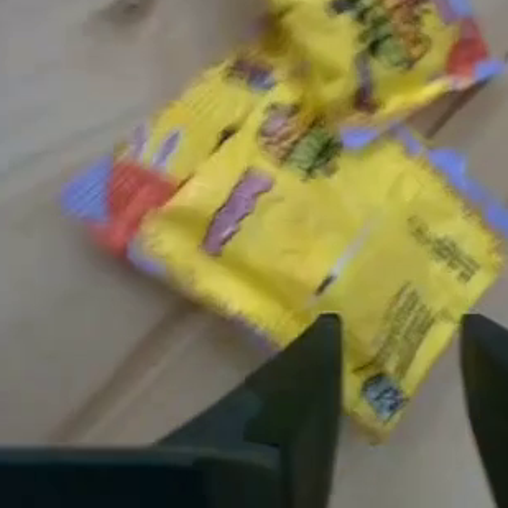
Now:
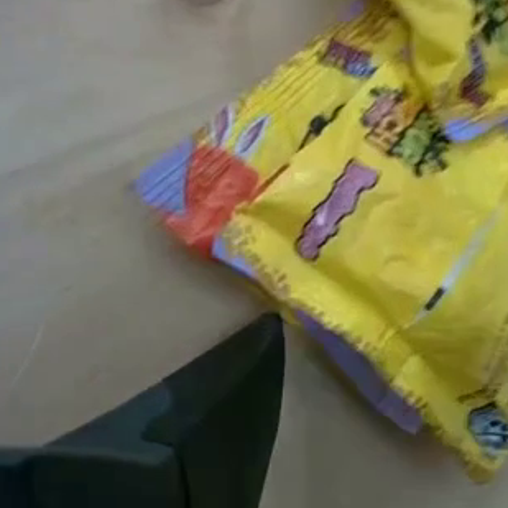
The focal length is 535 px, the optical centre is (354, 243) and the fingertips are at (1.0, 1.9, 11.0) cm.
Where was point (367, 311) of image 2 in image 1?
[265, 298]
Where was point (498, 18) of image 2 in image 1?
[383, 35]
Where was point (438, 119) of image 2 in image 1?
[331, 127]
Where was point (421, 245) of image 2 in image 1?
[312, 239]
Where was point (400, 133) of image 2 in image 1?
[294, 142]
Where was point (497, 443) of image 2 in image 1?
[389, 407]
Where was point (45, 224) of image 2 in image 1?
out of view
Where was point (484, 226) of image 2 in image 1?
[371, 220]
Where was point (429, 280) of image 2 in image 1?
[320, 268]
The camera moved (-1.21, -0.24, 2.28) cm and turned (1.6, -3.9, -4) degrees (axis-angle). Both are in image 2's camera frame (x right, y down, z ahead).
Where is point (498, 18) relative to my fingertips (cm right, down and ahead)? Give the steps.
In image 1: (383, 35)
Lens distortion: small
Without the rotation = (383, 35) rotated by (-1.6, 3.9, 4) degrees = (433, 54)
Shift in x = 433 - 498 = -65 px
Pixels from centre = 433 - 354 = 79 px
Depth = (focal length · move right - pixels from centre · move ahead) / shift = (535 · (-1.21) - 79 · 2.28) / (-65) = (-647.35 - 180.12) / (-65) = -827.47 / (-65) = 12.7 cm
Right of the camera = (x - centre x) · depth / focal length = (498 - 354) · 12.7 / 535 = 3.4 cm
Down from the camera = (y - centre y) · depth / focal length = (18 - 243) · 12.7 / 535 = -5.3 cm
Offset = (right, down, depth) - fingertips = (3.4, -5.3, 12.7) - (1.0, 1.9, 11.0) = (2.4, -7.2, 1.7) cm
Between the fingers? no
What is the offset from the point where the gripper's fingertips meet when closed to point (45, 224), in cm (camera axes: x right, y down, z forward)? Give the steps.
In image 1: out of view, so can't triangulate
Depth ≈ 10.7 cm
Right of the camera = (x - centre x) · depth / focal length = (45 - 354) · 10.7 / 535 = -6.2 cm
Down from the camera = (y - centre y) · depth / focal length = (224 - 243) · 10.7 / 535 = -0.4 cm
Offset = (right, down, depth) - fingertips = (-6.2, -0.4, 10.7) - (1.0, 1.9, 11.0) = (-7.2, -2.3, -0.3) cm
Between the fingers? no
